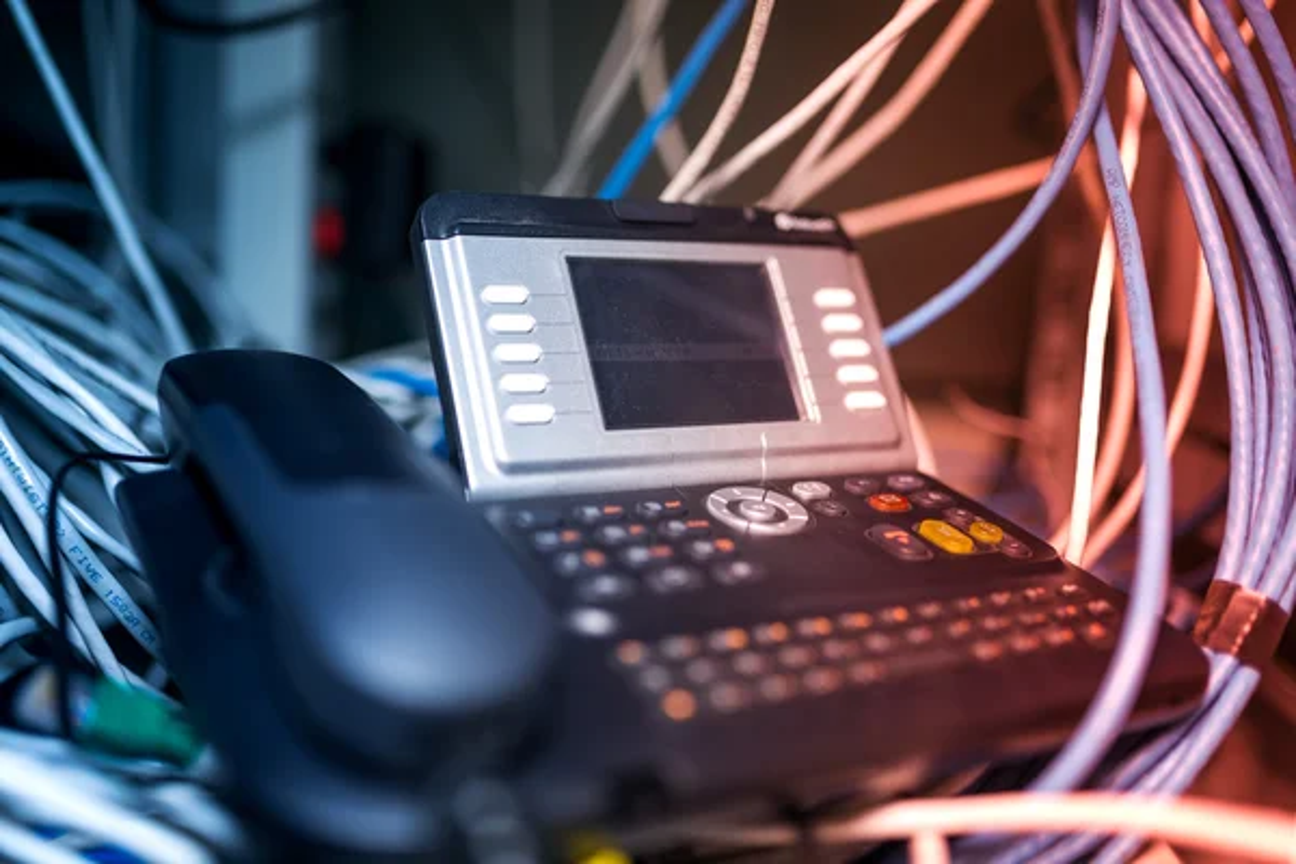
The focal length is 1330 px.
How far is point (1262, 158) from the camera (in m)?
0.453
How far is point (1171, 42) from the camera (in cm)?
46.0
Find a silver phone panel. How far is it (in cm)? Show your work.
Location: (562, 400)
Endpoints: (446, 357), (899, 392)
Size in pixels = sqrt((899 - 446)**2 + (392 - 357)**2) = 454 px
Physical size ~ 15.4 cm
Depth = focal length * physical size / size in pixels = 1330 * 15.4 / 454 = 45.1 cm
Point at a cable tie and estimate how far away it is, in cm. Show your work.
Location: (1240, 623)
Endpoints: (1202, 605), (1279, 640)
Size in pixels = sqrt((1279 - 1202)**2 + (640 - 605)**2) = 85 px
Physical size ~ 2.7 cm
Depth = focal length * physical size / size in pixels = 1330 * 2.7 / 85 = 42.2 cm
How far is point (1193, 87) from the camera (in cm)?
46.1
